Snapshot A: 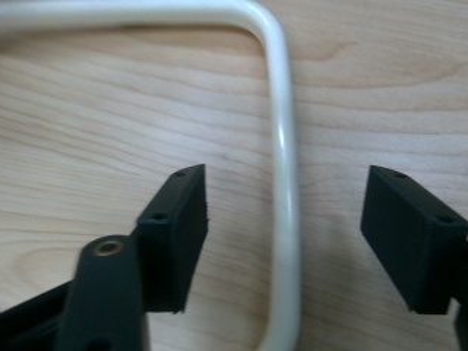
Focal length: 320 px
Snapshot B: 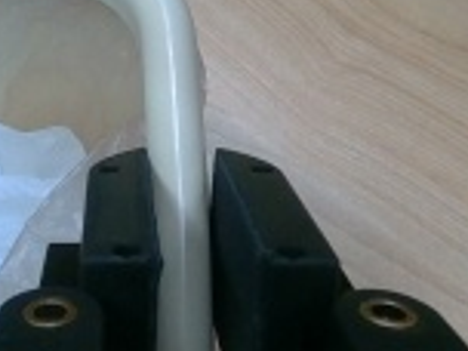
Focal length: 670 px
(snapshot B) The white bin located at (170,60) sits 0.109 m from the camera.
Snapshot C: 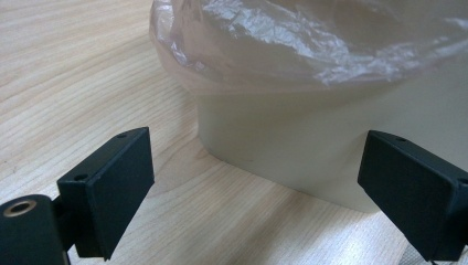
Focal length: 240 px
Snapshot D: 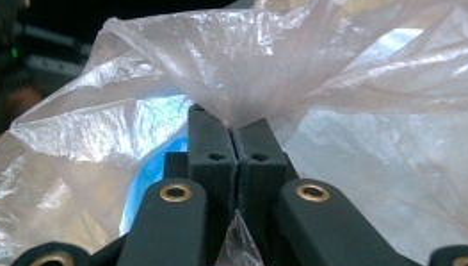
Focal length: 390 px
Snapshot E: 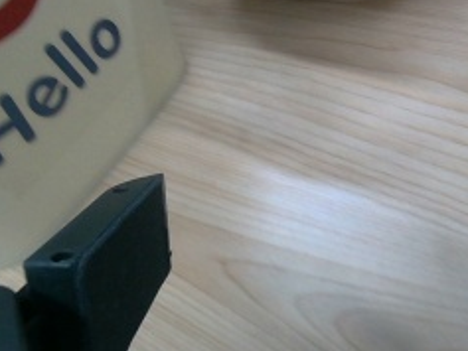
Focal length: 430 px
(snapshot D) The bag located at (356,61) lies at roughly 0.144 m from the camera.
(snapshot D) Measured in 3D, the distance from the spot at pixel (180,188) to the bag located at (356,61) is 0.092 m.
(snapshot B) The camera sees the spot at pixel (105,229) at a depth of 0.083 m.
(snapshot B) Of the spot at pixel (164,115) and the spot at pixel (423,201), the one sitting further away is the spot at pixel (423,201).
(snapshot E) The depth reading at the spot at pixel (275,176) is 0.176 m.
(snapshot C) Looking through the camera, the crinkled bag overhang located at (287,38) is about 0.085 m away.
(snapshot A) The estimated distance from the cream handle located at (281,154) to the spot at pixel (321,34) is 0.069 m.
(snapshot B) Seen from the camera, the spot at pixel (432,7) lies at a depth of 0.301 m.
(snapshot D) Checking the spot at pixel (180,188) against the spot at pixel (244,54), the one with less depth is the spot at pixel (180,188).
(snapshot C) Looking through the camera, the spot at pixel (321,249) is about 0.134 m away.
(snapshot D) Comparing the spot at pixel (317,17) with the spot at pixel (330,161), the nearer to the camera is the spot at pixel (317,17).
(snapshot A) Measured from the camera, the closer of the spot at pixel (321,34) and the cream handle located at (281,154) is the cream handle located at (281,154).
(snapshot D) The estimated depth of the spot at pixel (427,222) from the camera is 0.163 m.
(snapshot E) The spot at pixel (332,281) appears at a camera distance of 0.144 m.
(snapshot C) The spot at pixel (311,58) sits 0.083 m from the camera.
